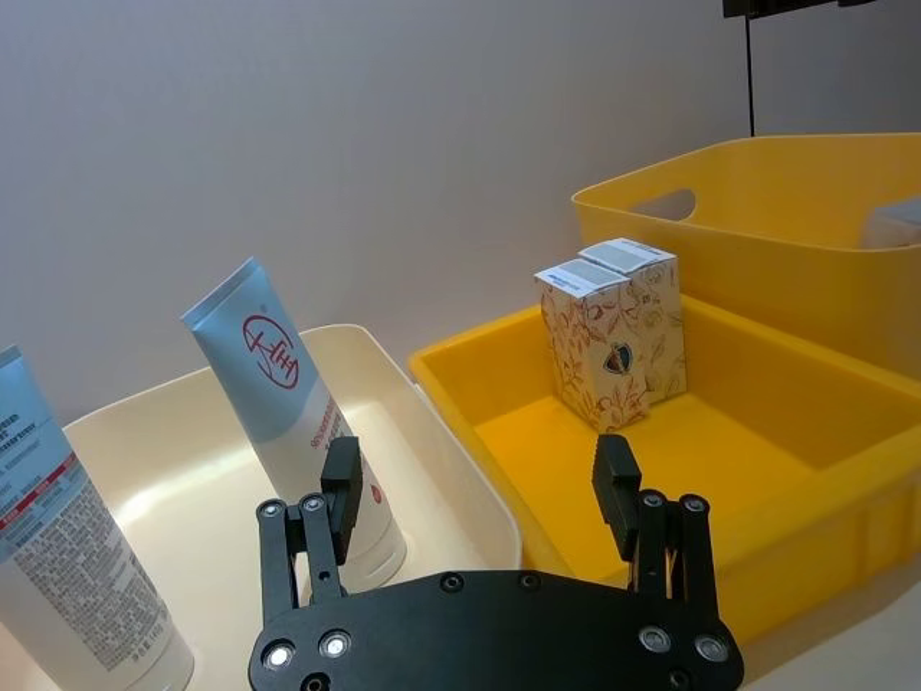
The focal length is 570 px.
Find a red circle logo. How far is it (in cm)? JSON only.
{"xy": [266, 339], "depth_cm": 26.3}
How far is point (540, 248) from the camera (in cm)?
52.3
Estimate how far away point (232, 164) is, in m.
0.41
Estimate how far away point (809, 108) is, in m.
0.58
